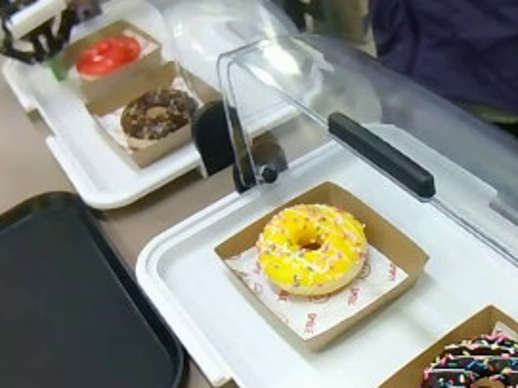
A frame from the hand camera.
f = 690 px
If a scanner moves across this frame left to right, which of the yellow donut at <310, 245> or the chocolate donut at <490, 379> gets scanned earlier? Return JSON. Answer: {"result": "the yellow donut"}
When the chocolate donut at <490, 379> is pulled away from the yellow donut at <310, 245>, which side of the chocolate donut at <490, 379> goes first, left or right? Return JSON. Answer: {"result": "right"}
